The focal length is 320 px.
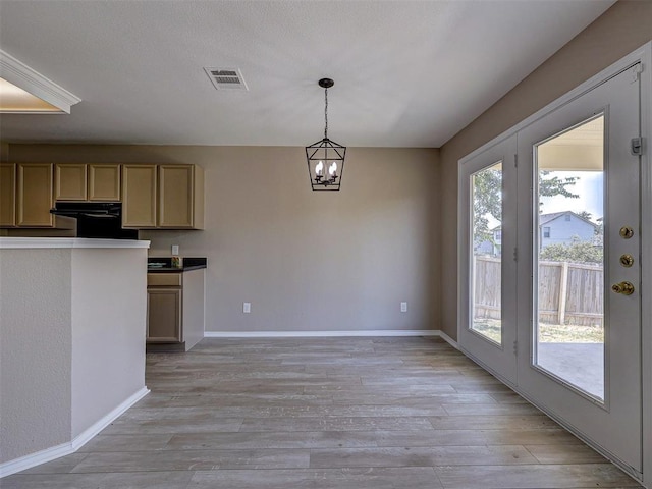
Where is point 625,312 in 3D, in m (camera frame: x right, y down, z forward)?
(1.54, 0.35, 1.65)

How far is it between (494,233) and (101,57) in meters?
3.43

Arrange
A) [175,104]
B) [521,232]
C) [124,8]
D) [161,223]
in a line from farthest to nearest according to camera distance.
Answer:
[161,223], [175,104], [521,232], [124,8]

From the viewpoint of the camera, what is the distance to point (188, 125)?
351cm

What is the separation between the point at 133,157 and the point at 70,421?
3.32 metres

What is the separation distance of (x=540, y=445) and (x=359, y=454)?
1075mm

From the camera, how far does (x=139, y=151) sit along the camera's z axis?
163 inches

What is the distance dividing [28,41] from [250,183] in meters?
2.38

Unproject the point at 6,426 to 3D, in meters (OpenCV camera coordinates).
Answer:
(-1.68, 0.96, 1.69)

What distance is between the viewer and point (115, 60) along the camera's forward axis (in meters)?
2.29

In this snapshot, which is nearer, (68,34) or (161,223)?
(68,34)

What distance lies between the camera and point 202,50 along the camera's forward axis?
7.12ft

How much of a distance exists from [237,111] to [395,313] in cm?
303

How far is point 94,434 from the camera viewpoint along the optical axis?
1962 millimetres

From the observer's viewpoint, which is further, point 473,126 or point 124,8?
point 473,126

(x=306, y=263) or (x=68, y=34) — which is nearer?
(x=68, y=34)

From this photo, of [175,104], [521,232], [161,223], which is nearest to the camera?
[521,232]

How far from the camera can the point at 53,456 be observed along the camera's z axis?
1.76 meters

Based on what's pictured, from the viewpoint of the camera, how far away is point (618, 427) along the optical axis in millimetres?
1679

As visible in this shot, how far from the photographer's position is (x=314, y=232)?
421 centimetres

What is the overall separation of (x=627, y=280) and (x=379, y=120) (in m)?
2.46

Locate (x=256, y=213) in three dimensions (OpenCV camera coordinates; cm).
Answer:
(-91, -41, 420)

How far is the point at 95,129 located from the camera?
11.9ft
